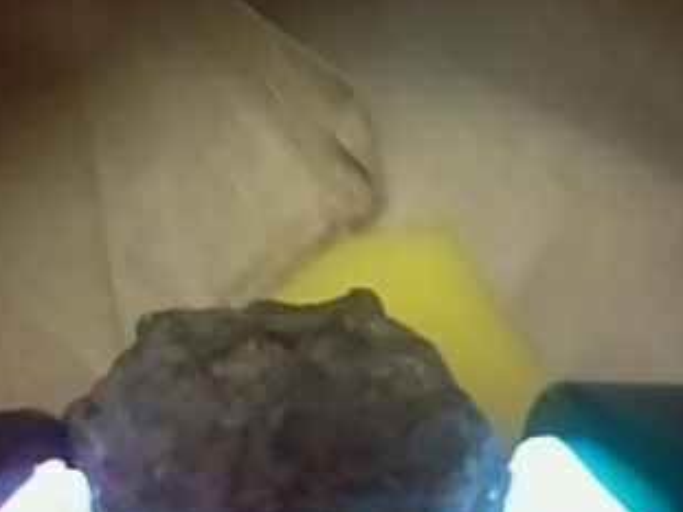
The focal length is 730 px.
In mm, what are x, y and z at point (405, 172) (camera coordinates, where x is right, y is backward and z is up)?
(12, -135, 15)

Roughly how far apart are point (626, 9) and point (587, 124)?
0.069ft

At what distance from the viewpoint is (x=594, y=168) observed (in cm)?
13.3

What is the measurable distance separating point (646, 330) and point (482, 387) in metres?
0.03

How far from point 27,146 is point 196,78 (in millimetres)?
37

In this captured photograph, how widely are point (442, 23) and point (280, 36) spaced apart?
0.100 ft

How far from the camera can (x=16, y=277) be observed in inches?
5.42

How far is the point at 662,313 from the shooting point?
0.435 feet

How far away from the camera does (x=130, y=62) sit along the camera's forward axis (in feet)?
0.45

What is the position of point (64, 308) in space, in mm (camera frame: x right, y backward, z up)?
(-53, -137, -11)

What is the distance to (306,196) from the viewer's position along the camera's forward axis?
0.444 ft

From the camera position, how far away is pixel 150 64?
137 mm

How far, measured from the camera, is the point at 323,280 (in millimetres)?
135

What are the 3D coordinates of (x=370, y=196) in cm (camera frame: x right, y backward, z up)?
(0.5, -13.5, 1.1)

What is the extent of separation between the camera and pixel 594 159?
133mm

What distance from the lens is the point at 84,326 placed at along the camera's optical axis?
0.14 m

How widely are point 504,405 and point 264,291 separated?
47mm
